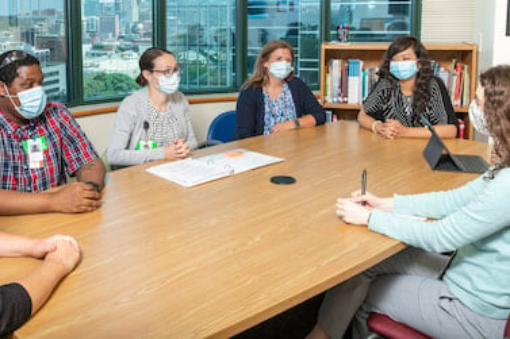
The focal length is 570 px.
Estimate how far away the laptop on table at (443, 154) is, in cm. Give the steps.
Edge pixels: (421, 121), (488, 168)
Real size ≈ 36.4 cm
Size in pixels = √((488 − 421)² + (168 − 121)²) = 82 px
Distance from the camera = focal length × real size ÷ size in pixels = 570 × 36.4 ÷ 82 = 253.0 cm
